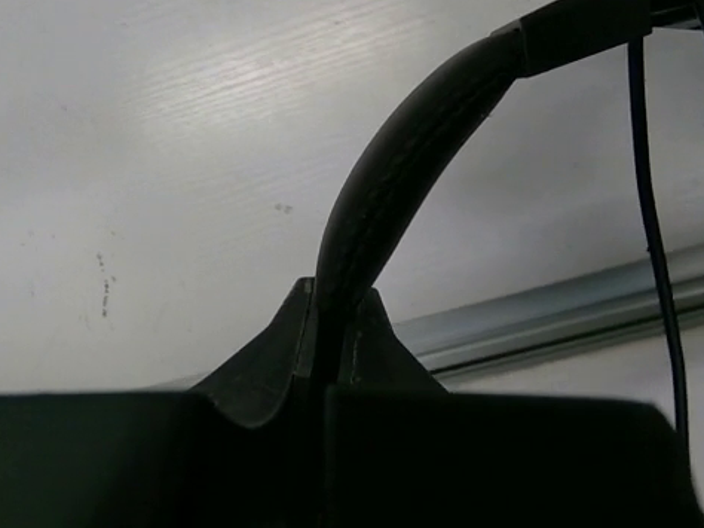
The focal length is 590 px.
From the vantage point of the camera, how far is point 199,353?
1.186 feet

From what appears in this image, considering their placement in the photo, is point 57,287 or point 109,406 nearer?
point 109,406

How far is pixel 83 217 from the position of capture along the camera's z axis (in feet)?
1.118

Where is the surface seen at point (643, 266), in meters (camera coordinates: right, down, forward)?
(0.156, 0.002, 0.308)

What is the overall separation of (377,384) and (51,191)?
31.5 cm

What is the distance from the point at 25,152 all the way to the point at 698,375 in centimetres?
39.7

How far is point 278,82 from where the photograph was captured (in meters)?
0.301

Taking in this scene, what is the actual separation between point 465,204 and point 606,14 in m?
0.208

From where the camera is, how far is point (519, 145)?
0.295 meters

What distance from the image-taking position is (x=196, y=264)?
342mm

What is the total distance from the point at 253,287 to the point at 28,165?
14.6cm

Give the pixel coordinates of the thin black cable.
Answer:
(654, 243)

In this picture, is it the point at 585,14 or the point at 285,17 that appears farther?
the point at 285,17

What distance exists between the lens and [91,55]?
0.308 metres

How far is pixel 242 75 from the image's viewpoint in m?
0.301

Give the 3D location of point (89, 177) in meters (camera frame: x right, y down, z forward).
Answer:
(-0.149, -0.049, 0.332)

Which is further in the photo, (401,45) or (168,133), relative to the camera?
(168,133)

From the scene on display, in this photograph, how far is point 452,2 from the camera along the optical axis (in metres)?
0.277
